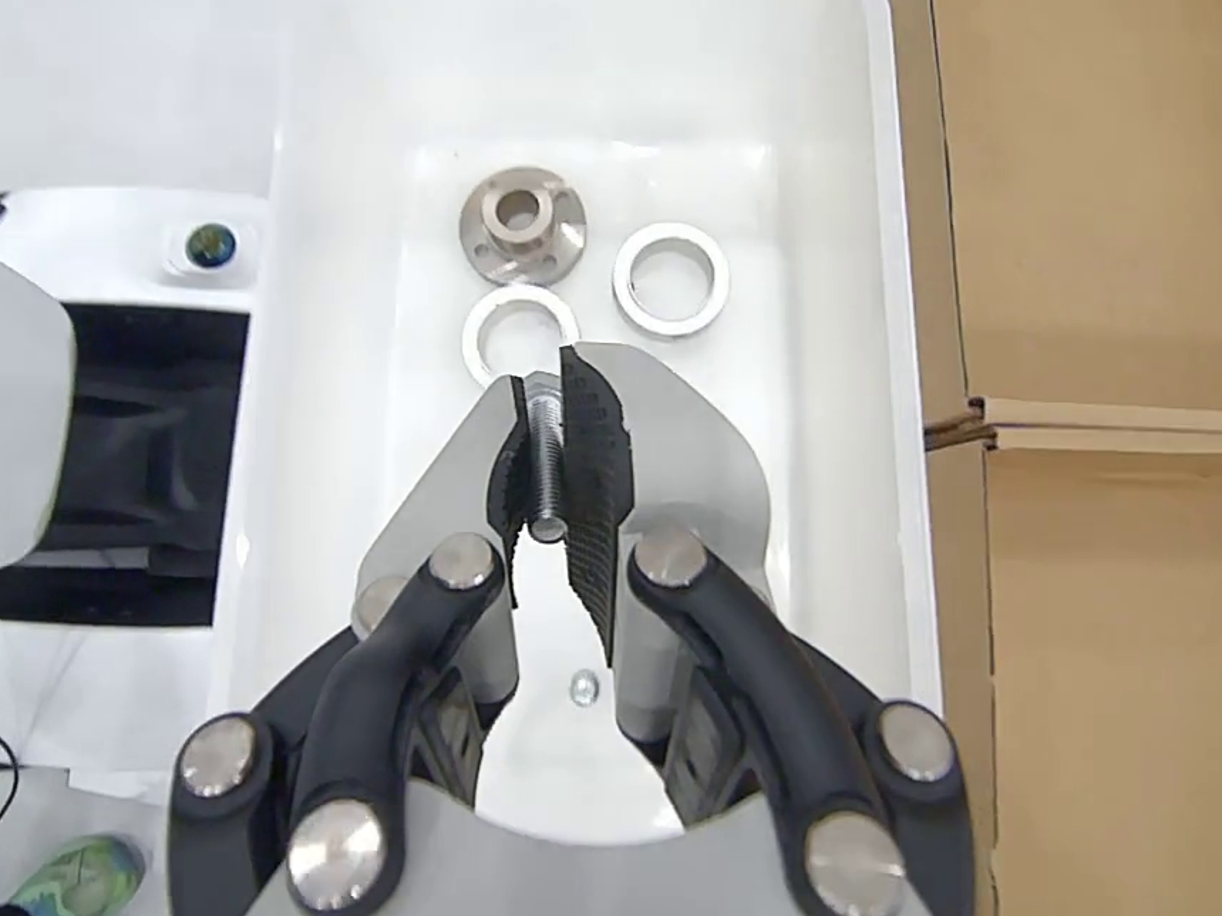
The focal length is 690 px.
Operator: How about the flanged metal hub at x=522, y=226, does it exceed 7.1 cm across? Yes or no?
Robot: No.
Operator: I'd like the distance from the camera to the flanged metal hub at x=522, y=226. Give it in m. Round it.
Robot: 0.30 m.
